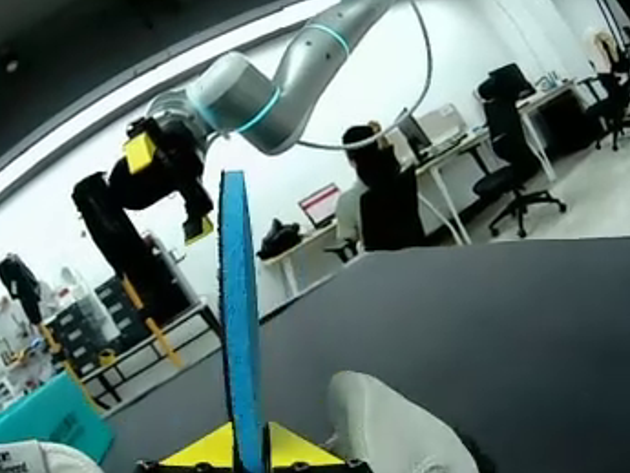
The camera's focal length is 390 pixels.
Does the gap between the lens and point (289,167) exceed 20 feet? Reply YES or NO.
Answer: NO
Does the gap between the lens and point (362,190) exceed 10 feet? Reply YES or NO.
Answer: NO
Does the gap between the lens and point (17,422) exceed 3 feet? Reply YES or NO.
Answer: NO
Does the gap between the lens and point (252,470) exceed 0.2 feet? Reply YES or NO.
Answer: YES
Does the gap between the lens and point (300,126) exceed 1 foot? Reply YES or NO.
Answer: YES
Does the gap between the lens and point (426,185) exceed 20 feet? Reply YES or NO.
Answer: NO
